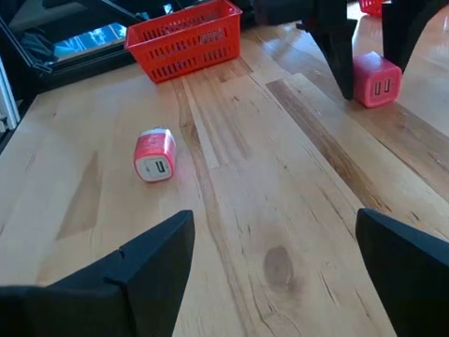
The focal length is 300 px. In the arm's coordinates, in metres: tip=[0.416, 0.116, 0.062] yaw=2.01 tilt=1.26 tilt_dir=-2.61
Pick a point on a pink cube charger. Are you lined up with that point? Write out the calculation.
Pink cube charger: at (156, 145)
Going straight down, the gripper lands at: (311, 309)
Gap right in the picture ≈ -0.099 m
Gap up in the picture ≈ 0.125 m
Picture right, in the arm's axes = (cos(yaw), sin(yaw)) = (cos(2.01), sin(2.01)) = (-0.425, 0.905)
Picture up, in the arm's axes = (-sin(yaw), cos(yaw)) = (-0.905, -0.425)
Move = gap right × picture right + gap up × picture up = -0.099 × (-0.425, 0.905) + 0.125 × (-0.905, -0.425) = (-0.071, -0.143) m
Goal = tip + move = (0.416, 0.116) + (-0.071, -0.143) = (0.345, -0.027) m
Length of the move = √((-0.071)² + (-0.143)²) = 0.160 m
Lined up (within 0.02 m)? 0.160 ≥ 0.02, so no
